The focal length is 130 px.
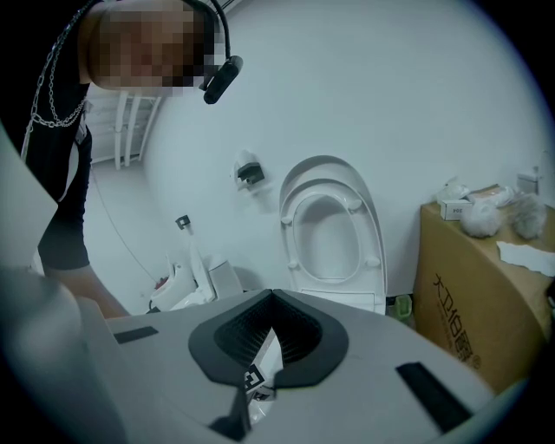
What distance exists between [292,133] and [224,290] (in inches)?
40.48

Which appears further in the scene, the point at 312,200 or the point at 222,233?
the point at 222,233

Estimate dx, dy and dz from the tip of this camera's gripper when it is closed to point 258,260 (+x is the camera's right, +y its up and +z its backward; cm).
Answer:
(-12.9, -24.1, -87.2)

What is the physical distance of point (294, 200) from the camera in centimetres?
44.5

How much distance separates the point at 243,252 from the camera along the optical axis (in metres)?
1.033

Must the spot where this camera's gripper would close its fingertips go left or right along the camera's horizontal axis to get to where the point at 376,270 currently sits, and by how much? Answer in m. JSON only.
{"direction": "right", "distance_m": 0.316}

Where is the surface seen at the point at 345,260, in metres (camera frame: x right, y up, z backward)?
(0.250, -0.140, -0.438)

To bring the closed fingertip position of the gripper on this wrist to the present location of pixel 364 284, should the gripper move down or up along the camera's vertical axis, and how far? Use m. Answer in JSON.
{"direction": "down", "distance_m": 0.159}

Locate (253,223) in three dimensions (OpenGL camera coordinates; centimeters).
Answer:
(-15.3, -0.9, -87.0)

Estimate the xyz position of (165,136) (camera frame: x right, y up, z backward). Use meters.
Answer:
(-1.229, 0.943, -1.040)

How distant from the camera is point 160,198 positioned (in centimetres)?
154.1

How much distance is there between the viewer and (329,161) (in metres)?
0.406

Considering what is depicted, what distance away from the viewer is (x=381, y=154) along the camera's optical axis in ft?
1.388

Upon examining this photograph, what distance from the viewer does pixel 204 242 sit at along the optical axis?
128.5 cm

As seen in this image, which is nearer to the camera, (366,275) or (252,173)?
(366,275)

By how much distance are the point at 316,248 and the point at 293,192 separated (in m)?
0.232

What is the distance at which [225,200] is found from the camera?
36.11 inches

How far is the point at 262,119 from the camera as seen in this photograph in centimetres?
58.7

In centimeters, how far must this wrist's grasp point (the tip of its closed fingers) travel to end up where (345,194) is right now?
34.6

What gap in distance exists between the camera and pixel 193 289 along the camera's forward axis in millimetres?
1383

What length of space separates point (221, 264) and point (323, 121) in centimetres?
98.9

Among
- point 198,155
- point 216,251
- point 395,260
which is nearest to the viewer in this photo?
point 395,260

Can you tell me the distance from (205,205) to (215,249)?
0.443m

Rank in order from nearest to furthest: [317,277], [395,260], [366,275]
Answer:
[366,275], [317,277], [395,260]

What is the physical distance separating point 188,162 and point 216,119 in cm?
49.0

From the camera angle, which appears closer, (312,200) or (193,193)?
(312,200)

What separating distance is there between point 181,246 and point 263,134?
187.7 cm
